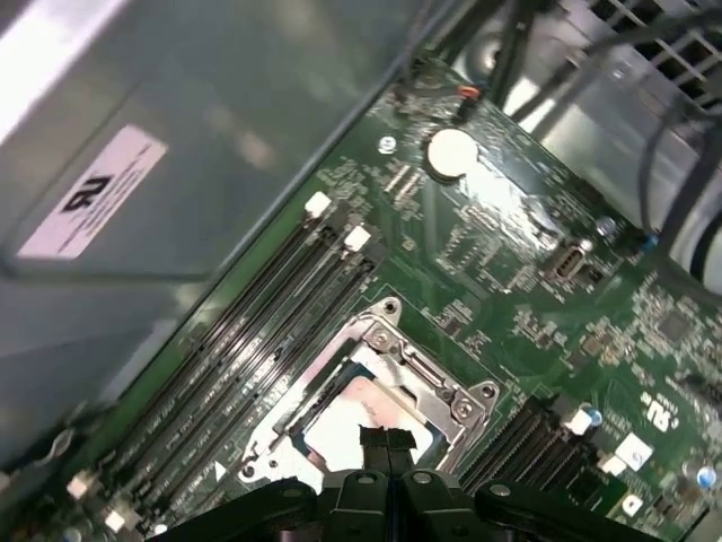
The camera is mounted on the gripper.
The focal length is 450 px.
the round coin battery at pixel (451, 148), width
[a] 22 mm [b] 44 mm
a
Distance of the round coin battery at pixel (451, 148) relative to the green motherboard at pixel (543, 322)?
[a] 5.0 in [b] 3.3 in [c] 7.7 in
b
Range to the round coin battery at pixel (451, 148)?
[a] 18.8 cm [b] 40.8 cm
a
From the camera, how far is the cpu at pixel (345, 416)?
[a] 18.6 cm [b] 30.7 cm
a
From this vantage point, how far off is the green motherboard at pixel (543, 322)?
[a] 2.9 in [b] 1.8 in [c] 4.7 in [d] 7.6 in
d
